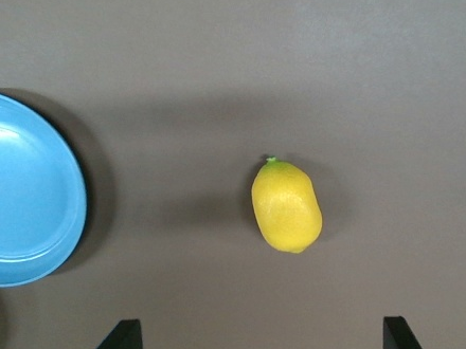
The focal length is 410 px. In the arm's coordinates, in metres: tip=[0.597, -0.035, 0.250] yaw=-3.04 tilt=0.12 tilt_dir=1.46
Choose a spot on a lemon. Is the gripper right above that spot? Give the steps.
Lemon: pixel (286, 209)
Where the gripper would land: (281, 190)
Gap right in the picture: about 0.004 m
Gap up in the picture: about -0.017 m
Picture right, in the arm's axes = (cos(yaw), sin(yaw)) = (cos(-3.04), sin(-3.04)) = (-0.995, -0.101)
Picture up, in the arm's axes = (-sin(yaw), cos(yaw)) = (0.101, -0.995)
Move = gap right * picture right + gap up * picture up = 0.004 * (-0.995, -0.101) + (-0.017) * (0.101, -0.995) = (-0.006, 0.017) m
Goal = tip + move = (0.597, -0.035) + (-0.006, 0.017) = (0.591, -0.018) m
Distance to move = sqrt((-0.006)^2 + 0.017^2) = 0.018 m
Lined up (within 0.02 m)? 0.018 < 0.02, so yes
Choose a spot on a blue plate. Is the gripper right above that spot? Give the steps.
Blue plate: pixel (16, 178)
Where the gripper would land: (281, 190)
Gap right in the picture: about -0.267 m
Gap up in the picture: about 0.001 m
Picture right, in the arm's axes = (cos(yaw), sin(yaw)) = (cos(-3.04), sin(-3.04)) = (-0.995, -0.101)
Picture up, in the arm's axes = (-sin(yaw), cos(yaw)) = (0.101, -0.995)
Move = gap right * picture right + gap up * picture up = -0.267 * (-0.995, -0.101) + 0.001 * (0.101, -0.995) = (0.266, 0.026) m
Goal = tip + move = (0.597, -0.035) + (0.266, 0.026) = (0.863, -0.009) m
Distance to move = sqrt(0.266^2 + 0.026^2) = 0.267 m
Lined up (within 0.02 m)? 0.267 >= 0.02, so no
